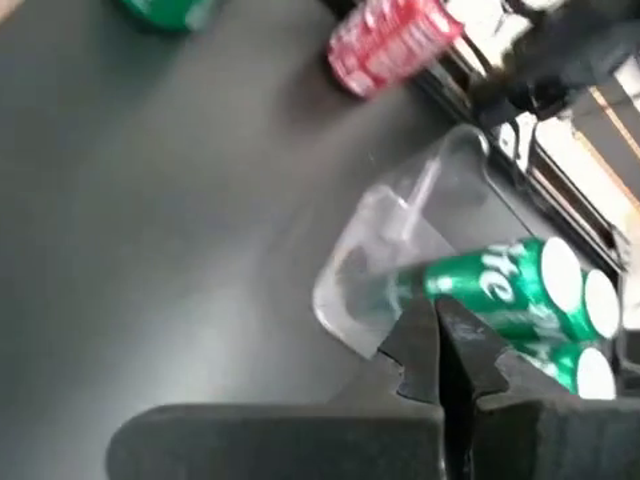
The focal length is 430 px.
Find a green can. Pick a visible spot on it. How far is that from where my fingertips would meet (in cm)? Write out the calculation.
Where the fingertips would meet: at (426, 314), depth ≈ 10.9 cm
Green can: at (515, 280), depth ≈ 31.7 cm
Ahead = object depth − fingertip depth = 31.7 − 10.9 = 20.8 cm
Right of the fingertips ≈ 8.6 cm
Down from the fingertips ≈ 1.1 cm
Straight-line distance = √(ahead² + right² + down²) = √(20.8² + 8.6² + 1.1²) = 22.5 cm
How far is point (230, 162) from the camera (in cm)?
30.5
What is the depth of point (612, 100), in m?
3.020
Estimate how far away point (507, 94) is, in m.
0.459
